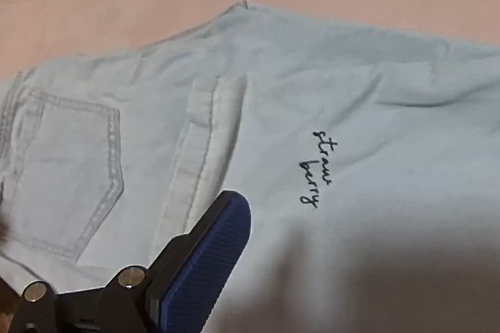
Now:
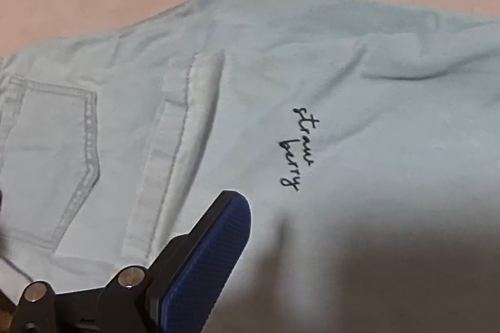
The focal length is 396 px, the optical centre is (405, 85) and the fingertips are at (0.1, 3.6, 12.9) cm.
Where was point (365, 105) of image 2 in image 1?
[378, 130]
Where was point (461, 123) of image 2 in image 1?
[466, 148]
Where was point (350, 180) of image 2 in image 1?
[364, 198]
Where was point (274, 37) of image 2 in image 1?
[292, 63]
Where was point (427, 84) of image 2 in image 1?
[435, 111]
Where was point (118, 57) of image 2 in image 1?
[139, 76]
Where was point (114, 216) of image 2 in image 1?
[138, 229]
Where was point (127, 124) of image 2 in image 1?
[150, 141]
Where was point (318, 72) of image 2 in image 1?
[335, 99]
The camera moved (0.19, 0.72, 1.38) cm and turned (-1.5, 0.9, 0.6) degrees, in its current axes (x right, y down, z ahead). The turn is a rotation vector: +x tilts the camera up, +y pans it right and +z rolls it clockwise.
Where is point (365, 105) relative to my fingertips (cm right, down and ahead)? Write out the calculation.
Same point in image 1: (378, 130)
Lens distortion: small
Corrected for the turn = (378, 130) rotated by (1.5, -0.9, -0.6) degrees = (372, 120)
Shift in y = 120 - 105 = 15 px
Pixels from centre = 120 - 85 = 35 px
Depth = (focal length · move down - pixels from centre · move ahead) / shift = (396 · 0.72 - 35 · 1.38) / 15 = (285.12 - 48.3) / 15 = 236.82 / 15 = 15.8 cm
Right of the camera = (x - centre x) · depth / focal length = (365 - 405) · 15.8 / 396 = -1.6 cm
Down from the camera = (y - centre y) · depth / focal length = (105 - 85) · 15.8 / 396 = 0.8 cm
From the fingertips = (right, down, depth) - fingertips = (-1.6, 0.8, 15.8) - (0.1, 3.6, 12.9) = (-1.7, -2.8, 2.9) cm
Between the fingers? no
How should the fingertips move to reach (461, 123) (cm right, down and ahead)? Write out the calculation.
Same point in image 1: (466, 148)
Lens distortion: small
Corrected for the turn = (466, 148) rotated by (1.5, -0.9, -0.6) degrees = (460, 137)
Shift in y = 137 - 123 = 14 px
Pixels from centre = 137 - 85 = 52 px
Depth = (focal length · move down - pixels from centre · move ahead) / shift = (396 · 0.72 - 52 · 1.38) / 14 = (285.12 - 71.76) / 14 = 213.36 / 14 = 15.2 cm
Right of the camera = (x - centre x) · depth / focal length = (461 - 405) · 15.2 / 396 = 2.1 cm
Down from the camera = (y - centre y) · depth / focal length = (123 - 85) · 15.2 / 396 = 1.5 cm
From the fingertips = (right, down, depth) - fingertips = (2.1, 1.5, 15.2) - (0.1, 3.6, 12.9) = (2.0, -2.1, 2.3) cm
Between the fingers? no
